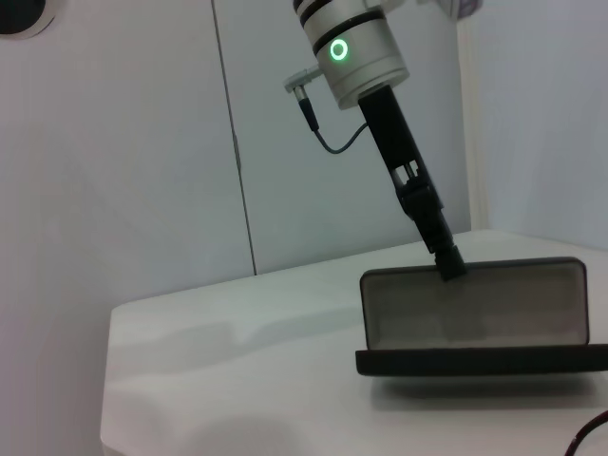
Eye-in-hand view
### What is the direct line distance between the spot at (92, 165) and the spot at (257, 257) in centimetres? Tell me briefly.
The distance is about 25.1 centimeters.

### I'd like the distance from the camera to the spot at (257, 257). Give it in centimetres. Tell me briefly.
82.3 centimeters.

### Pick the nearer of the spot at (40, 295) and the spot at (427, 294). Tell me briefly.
Pretty sure it's the spot at (427, 294).

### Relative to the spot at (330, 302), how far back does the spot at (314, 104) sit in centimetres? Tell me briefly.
About 14.3 centimeters.

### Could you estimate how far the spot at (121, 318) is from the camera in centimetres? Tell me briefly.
Maybe 69.1 centimeters.

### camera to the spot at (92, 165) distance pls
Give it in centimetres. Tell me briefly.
72.2 centimeters, roughly.

